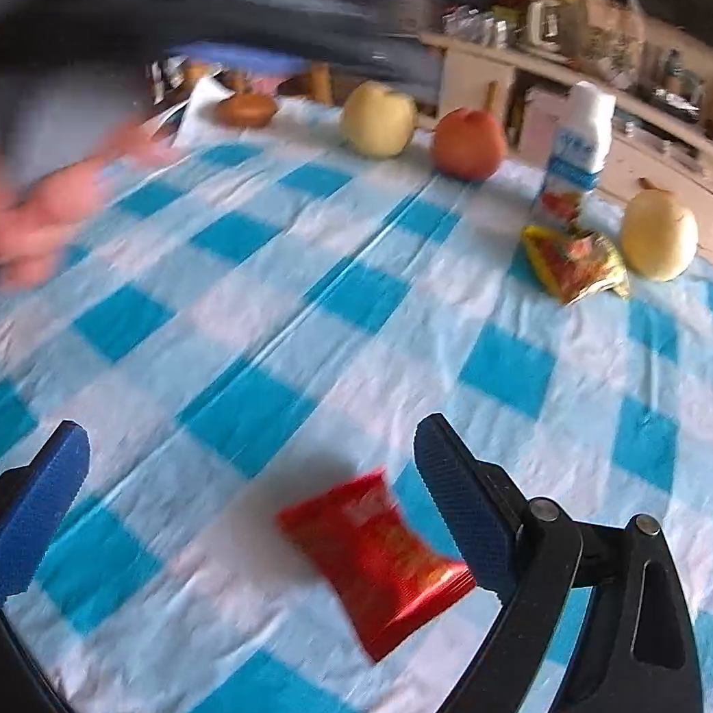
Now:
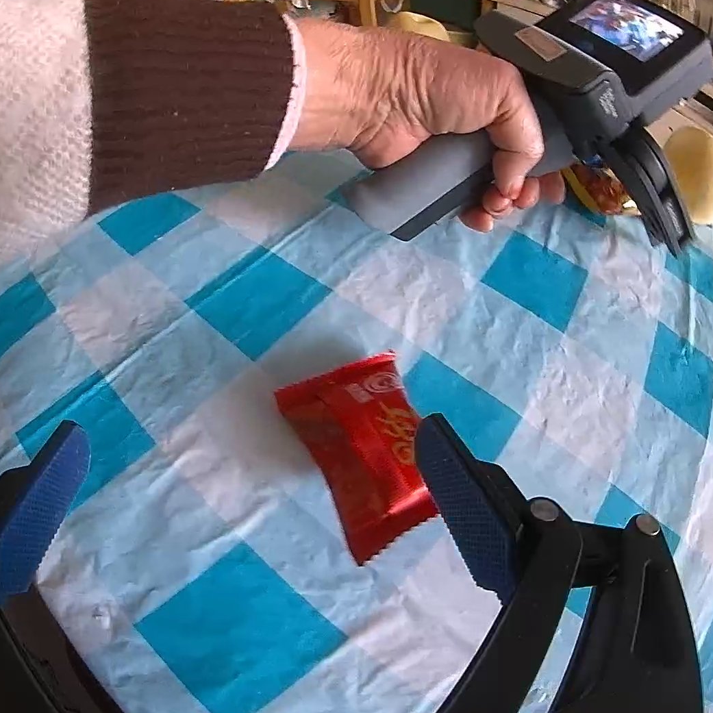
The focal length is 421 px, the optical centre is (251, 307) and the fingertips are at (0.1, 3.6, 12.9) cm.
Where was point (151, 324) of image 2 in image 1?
[142, 442]
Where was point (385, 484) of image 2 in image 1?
[390, 594]
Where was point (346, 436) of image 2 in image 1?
[348, 552]
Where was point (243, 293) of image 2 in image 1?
[232, 409]
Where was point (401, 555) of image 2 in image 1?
[404, 642]
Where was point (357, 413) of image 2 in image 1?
[357, 531]
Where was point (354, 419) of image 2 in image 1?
[355, 537]
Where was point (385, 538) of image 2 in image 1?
[394, 640]
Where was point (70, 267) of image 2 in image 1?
[48, 374]
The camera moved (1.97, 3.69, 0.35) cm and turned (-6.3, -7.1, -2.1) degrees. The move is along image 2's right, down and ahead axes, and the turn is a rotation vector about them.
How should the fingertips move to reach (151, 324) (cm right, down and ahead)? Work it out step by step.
Same point in image 1: (142, 442)
Lens distortion: too large to triangulate
Depth by eye ≈ 21.6 cm
Right of the camera ≈ -5.3 cm
Down from the camera ≈ 0.9 cm
From the fingertips = (right, down, depth) − fingertips = (-5.3, 0.9, 21.6) − (0.1, 3.6, 12.9) = (-5.4, -2.7, 8.7) cm
Between the fingers? no
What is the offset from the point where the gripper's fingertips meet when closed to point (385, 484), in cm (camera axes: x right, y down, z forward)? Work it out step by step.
Same point in image 1: (390, 594)
Lens distortion: too large to triangulate
Depth by eye ≈ 12.1 cm
Right of the camera ≈ 4.3 cm
Down from the camera ≈ 5.7 cm
From the fingertips = (right, down, depth) − fingertips = (4.3, 5.7, 12.1) − (0.1, 3.6, 12.9) = (4.2, 2.1, -0.8) cm
Between the fingers? maybe
